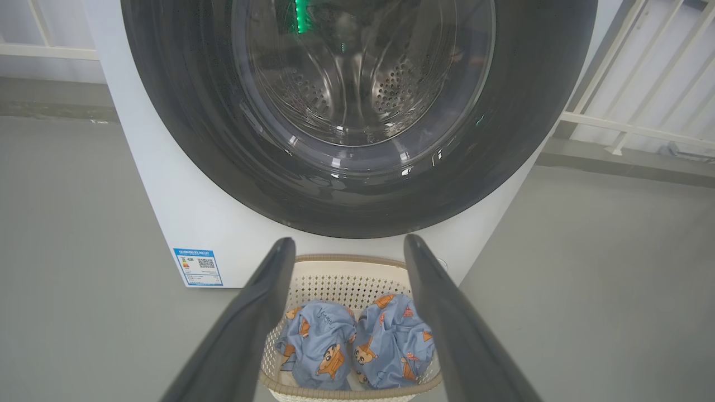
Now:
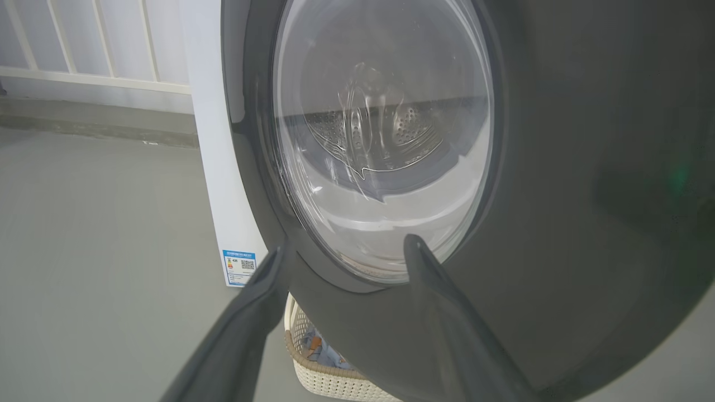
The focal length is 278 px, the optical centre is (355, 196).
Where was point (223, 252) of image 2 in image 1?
[175, 251]
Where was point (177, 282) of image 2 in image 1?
[128, 285]
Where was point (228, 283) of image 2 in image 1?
[187, 284]
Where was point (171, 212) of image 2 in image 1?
[123, 201]
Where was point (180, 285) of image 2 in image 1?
[131, 288]
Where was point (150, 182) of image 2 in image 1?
[99, 167]
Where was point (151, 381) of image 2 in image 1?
out of view
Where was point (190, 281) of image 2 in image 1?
[144, 283]
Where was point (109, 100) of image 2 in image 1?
[49, 74]
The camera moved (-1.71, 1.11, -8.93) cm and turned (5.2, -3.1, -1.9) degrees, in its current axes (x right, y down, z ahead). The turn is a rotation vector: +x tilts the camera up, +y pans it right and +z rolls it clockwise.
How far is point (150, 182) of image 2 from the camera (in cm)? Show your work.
Match in image 1: (99, 167)
Lens distortion: too large to triangulate
Estimated depth ~ 97.2 cm
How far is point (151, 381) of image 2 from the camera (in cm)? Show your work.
Match in image 1: out of view, so can't triangulate
Estimated depth ~ 46.6 cm
